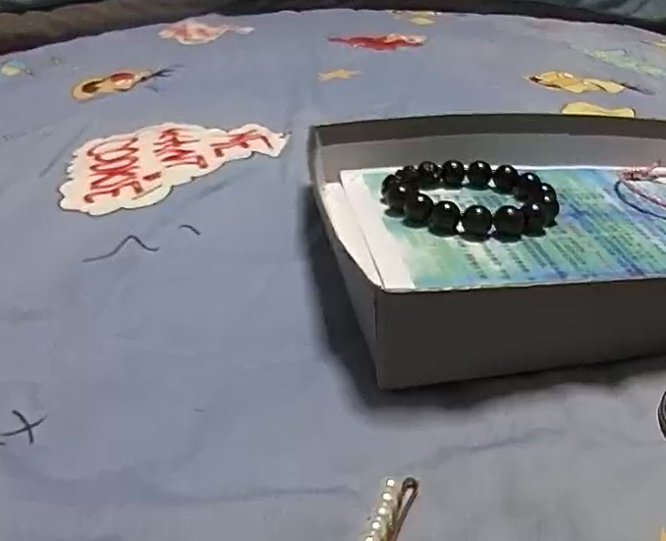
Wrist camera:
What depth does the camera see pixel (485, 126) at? The distance from the camera to pixel (485, 126) is 13.6 in.
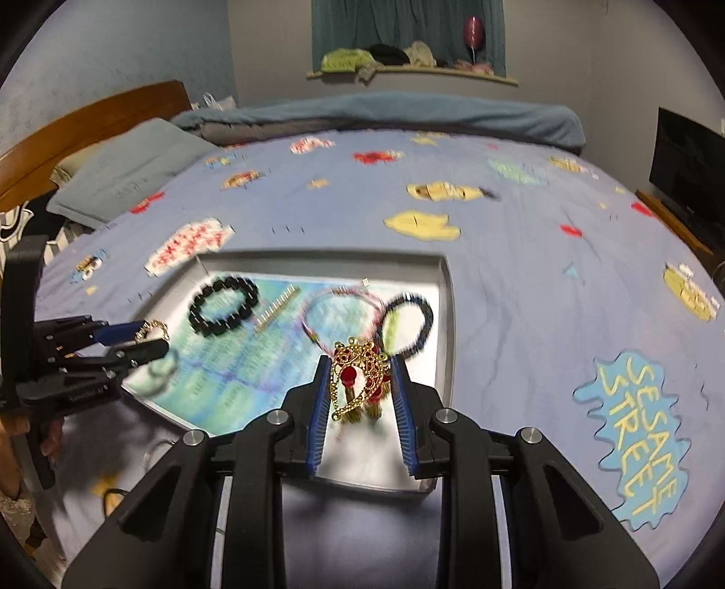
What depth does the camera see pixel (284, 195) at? The distance from the camera to pixel (284, 195) is 19.0 in.
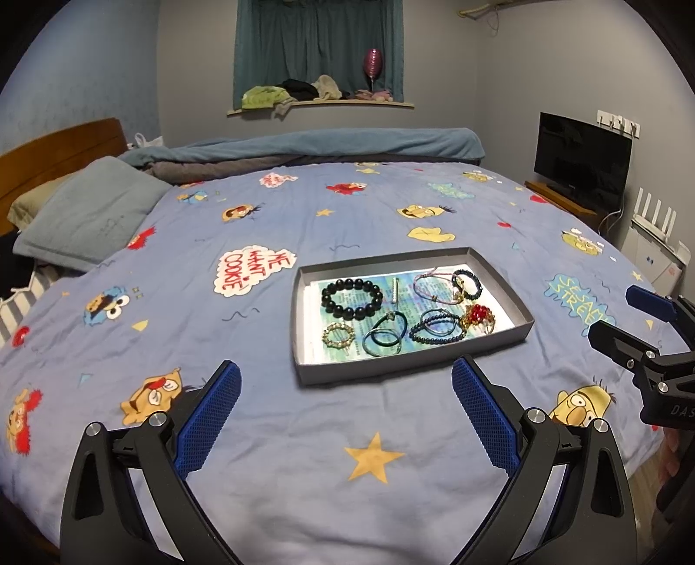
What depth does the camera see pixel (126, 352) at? The distance from the camera to pixel (126, 352) is 11.4 in.
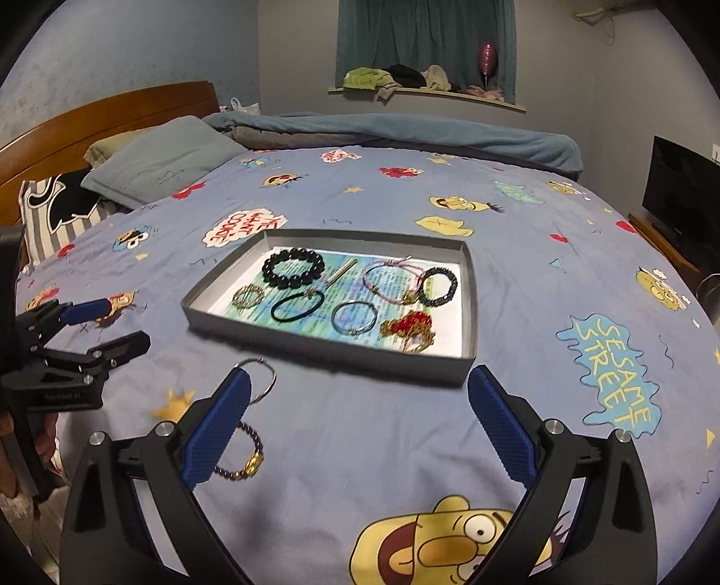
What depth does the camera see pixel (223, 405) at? The distance from the camera to pixel (223, 405) is 3.2 in.
